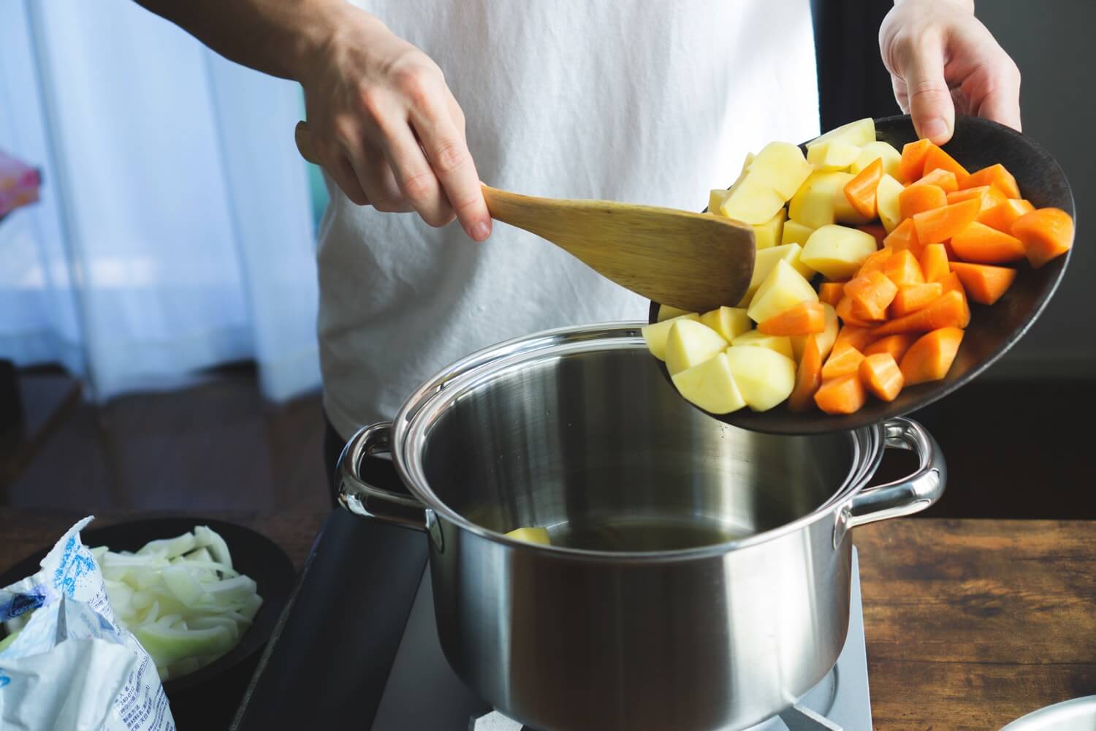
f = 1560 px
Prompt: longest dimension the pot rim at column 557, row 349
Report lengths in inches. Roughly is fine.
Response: 10 in

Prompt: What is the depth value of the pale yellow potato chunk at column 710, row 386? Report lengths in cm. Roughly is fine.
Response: 83 cm

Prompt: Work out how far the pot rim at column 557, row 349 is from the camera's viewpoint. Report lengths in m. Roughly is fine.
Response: 0.96 m

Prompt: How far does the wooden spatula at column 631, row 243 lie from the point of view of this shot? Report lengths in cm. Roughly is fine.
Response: 88 cm

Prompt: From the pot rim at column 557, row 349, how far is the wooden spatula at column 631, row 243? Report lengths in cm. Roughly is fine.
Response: 11 cm

